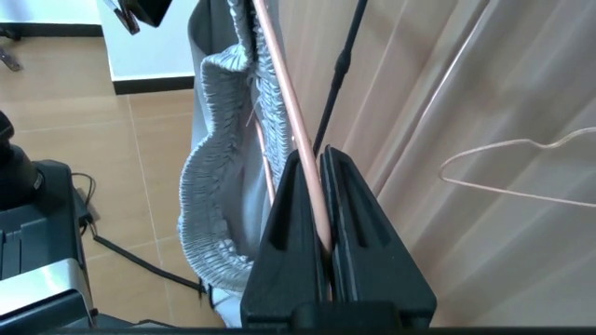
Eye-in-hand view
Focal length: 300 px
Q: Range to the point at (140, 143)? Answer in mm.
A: Looks like 1540 mm.
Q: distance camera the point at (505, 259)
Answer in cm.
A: Somewhere near 76.6 cm.
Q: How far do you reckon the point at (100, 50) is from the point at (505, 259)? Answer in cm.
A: Around 258.5 cm, point to point.
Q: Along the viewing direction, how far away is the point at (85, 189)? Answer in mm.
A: Approximately 1317 mm.
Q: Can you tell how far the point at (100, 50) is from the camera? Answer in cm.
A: Around 212.9 cm.
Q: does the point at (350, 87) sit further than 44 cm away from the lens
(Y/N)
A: Y
